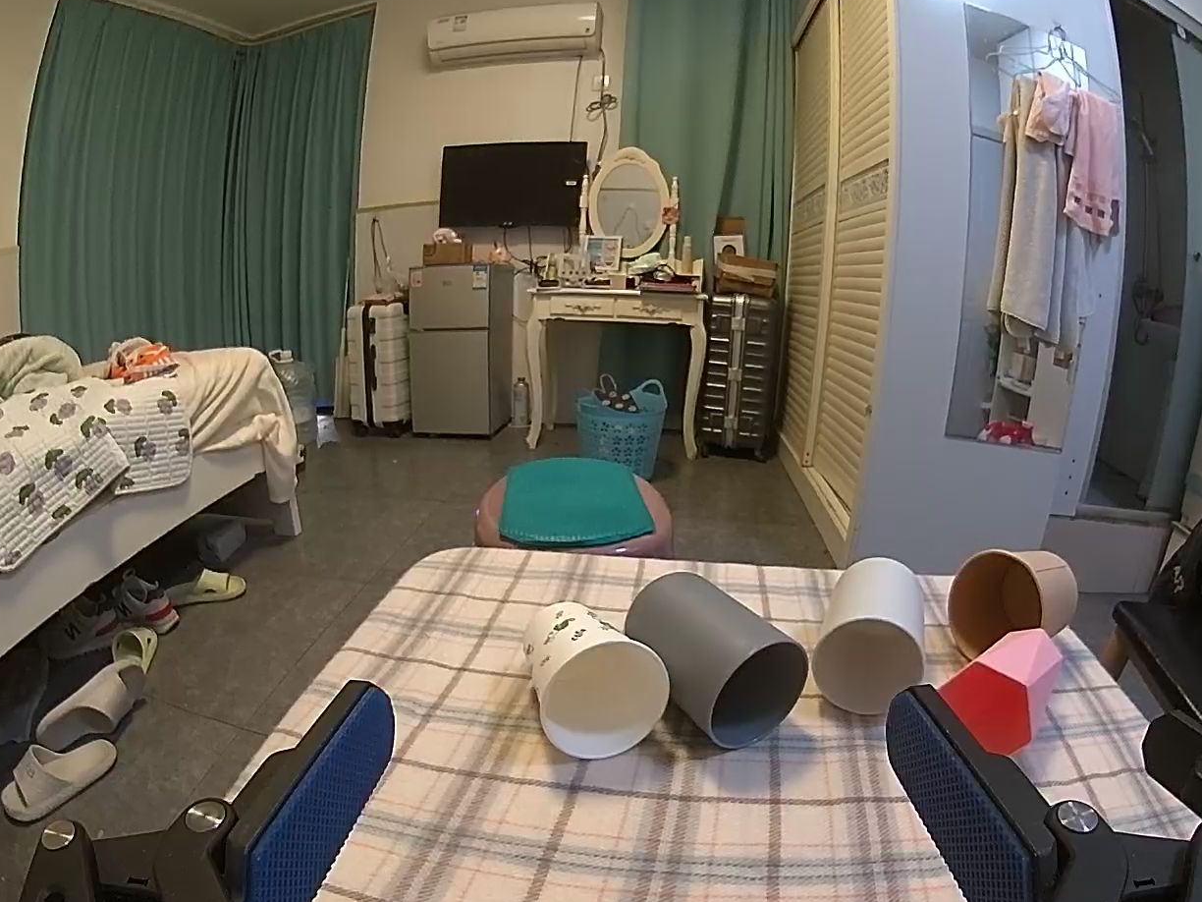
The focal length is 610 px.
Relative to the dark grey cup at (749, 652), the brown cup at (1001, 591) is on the right in the image.
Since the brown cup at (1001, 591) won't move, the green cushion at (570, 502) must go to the right in the image to meet it.
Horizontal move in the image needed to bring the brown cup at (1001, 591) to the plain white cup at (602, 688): left.
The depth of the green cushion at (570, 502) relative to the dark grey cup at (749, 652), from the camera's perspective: farther.
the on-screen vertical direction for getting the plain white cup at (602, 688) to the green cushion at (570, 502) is up
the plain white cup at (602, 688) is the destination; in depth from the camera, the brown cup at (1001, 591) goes closer
